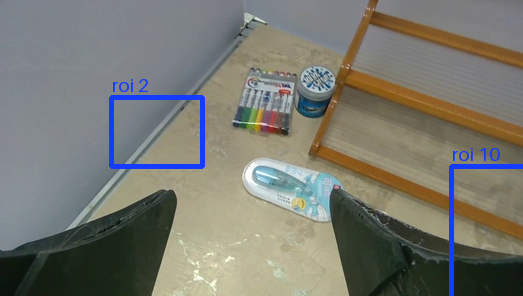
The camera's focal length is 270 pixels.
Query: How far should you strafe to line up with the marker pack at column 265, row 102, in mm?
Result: 8 millimeters right
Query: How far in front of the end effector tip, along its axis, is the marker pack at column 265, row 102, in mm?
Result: Roughly 316 millimeters
